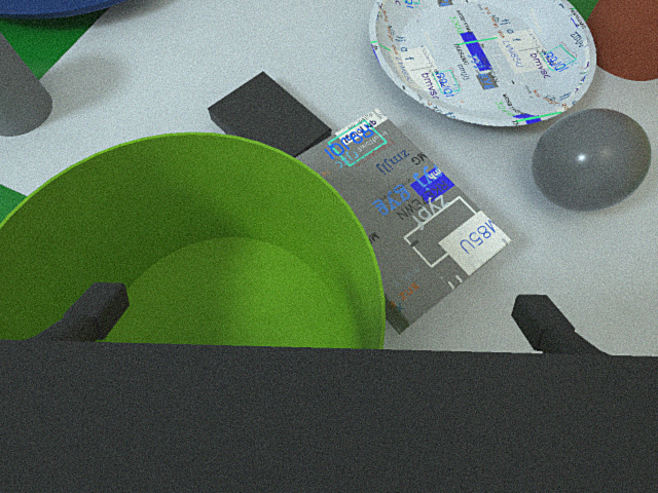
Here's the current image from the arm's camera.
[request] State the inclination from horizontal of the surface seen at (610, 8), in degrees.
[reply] 87
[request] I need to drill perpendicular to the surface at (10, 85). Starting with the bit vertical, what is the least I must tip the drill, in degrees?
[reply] 90
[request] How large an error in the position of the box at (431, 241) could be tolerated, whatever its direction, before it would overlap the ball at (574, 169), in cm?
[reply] 4
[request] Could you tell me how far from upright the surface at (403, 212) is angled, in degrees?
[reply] 90
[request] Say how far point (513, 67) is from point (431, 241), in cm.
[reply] 17
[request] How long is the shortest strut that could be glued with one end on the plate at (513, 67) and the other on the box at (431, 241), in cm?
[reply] 3
